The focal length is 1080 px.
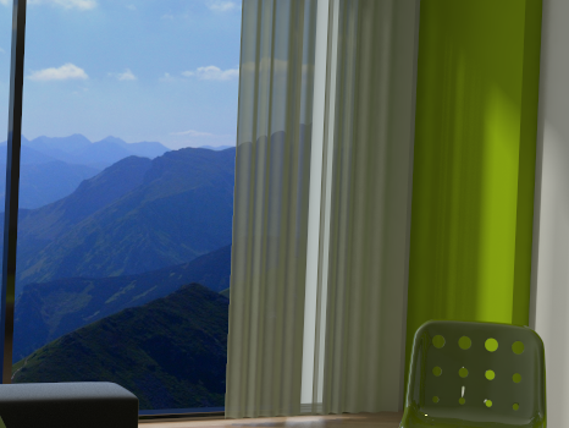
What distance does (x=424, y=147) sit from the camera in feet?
19.7

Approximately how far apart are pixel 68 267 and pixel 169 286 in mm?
1087

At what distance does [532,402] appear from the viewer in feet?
12.6

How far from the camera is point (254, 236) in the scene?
18.3 ft

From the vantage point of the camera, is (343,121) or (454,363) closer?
(454,363)

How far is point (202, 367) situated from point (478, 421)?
7.90 meters

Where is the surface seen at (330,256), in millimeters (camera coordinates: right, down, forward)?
(237, 220, 5729)

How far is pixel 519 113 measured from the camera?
531cm

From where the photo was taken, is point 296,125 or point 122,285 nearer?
point 296,125

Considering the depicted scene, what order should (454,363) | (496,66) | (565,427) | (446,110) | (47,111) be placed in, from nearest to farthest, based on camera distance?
1. (454,363)
2. (565,427)
3. (496,66)
4. (446,110)
5. (47,111)

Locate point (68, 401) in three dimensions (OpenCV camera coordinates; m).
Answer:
(-0.58, 0.50, 2.86)

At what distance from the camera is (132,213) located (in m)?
11.5

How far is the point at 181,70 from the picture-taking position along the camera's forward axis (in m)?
11.5

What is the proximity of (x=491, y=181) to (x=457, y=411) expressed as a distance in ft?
6.03

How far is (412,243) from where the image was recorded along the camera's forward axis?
609 centimetres

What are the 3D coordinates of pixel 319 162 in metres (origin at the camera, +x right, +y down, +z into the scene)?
(0.18, -0.27, 5.68)

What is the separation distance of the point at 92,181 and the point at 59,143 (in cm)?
53

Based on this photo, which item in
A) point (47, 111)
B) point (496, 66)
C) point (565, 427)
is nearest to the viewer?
point (565, 427)

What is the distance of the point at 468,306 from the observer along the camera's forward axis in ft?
18.5

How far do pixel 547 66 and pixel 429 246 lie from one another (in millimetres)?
1195

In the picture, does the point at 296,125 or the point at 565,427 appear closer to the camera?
the point at 565,427

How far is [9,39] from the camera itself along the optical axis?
11122mm

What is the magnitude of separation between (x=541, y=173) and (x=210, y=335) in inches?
265
